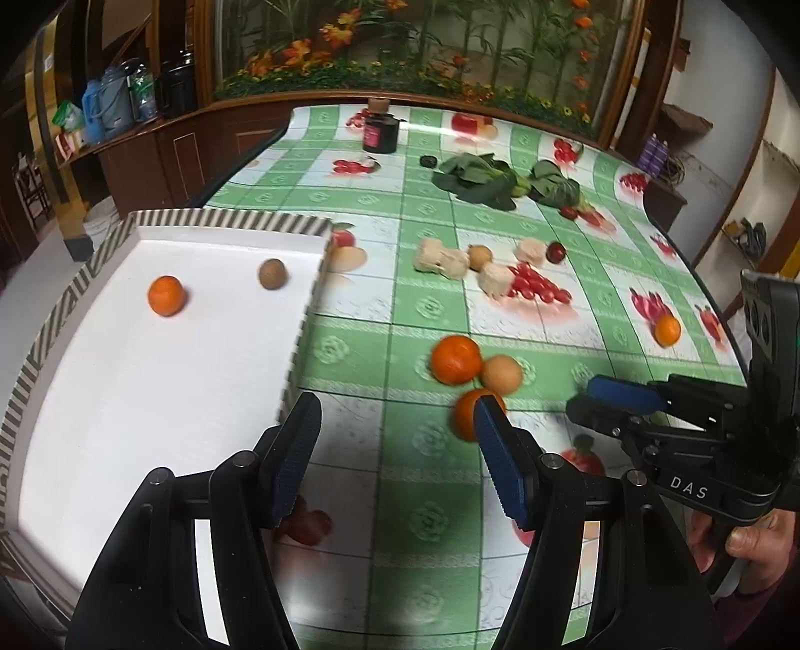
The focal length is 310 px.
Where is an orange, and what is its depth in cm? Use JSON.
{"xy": [456, 362], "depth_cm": 18.1}
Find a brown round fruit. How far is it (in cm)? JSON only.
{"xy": [273, 276], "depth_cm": 21.6}
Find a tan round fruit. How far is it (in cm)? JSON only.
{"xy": [501, 373], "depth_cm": 18.0}
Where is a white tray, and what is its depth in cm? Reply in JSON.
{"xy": [162, 389], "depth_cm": 15.7}
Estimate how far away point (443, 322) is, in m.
0.229
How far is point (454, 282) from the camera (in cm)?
25.9
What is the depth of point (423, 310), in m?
0.235
